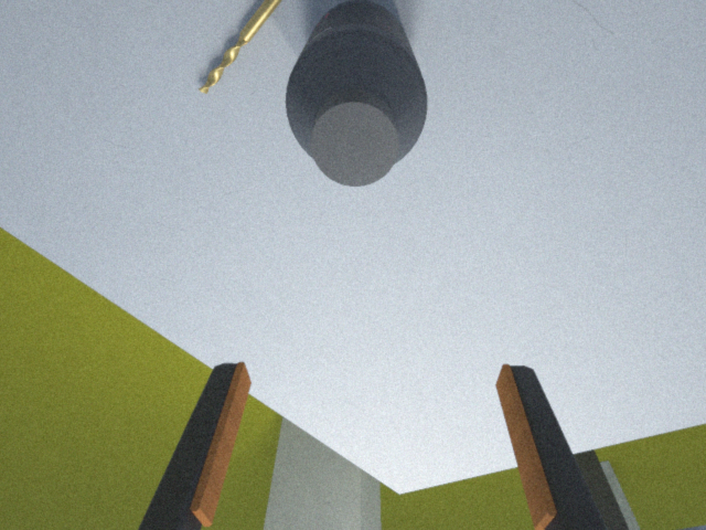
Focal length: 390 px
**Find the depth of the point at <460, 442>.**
The camera depth at the point at <460, 442> is 52 cm.

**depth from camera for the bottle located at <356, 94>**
The bottle located at <356, 94> sits 13 cm from the camera.

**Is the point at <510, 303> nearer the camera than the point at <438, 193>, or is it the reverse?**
Measured from the camera, the closer of the point at <510, 303> and the point at <438, 193> is the point at <438, 193>.

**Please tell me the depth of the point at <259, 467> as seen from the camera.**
The point at <259, 467> lies at roughly 243 cm from the camera.

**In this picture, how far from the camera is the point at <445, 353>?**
Along the camera's viewing axis, the point at <445, 353> is 40 cm out.

